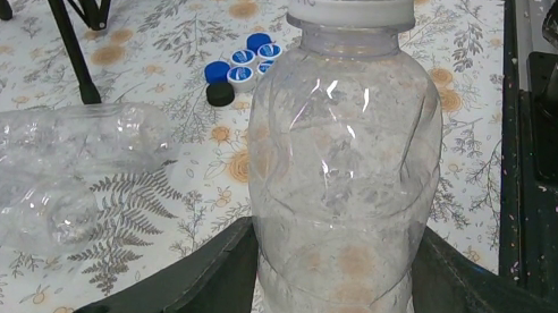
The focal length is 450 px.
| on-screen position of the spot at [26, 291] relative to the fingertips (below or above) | Below |
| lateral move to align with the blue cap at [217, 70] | Left: 137mm |
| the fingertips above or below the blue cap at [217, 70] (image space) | Below |
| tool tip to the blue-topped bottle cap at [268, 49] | 417mm |
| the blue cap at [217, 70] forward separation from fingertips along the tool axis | 329mm |
